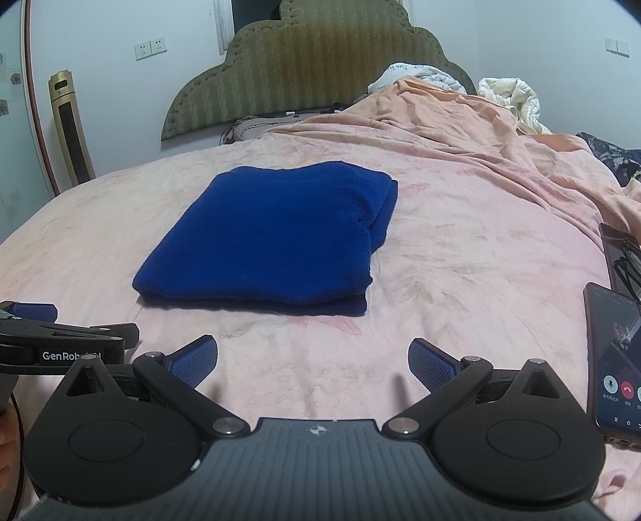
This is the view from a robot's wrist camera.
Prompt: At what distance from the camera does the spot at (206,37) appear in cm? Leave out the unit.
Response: 113

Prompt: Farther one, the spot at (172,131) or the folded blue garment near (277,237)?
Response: spot at (172,131)

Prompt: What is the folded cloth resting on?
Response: The folded cloth is lying on top of the bed.

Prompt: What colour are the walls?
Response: White

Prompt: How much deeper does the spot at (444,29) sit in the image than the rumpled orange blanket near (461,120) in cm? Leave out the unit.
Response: 83

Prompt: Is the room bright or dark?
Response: The room is bright and evenly lit.

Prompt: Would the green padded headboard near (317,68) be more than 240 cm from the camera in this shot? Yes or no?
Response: no

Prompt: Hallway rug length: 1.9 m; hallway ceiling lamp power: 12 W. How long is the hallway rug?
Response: 1.9 m

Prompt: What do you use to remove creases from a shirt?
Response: An iron

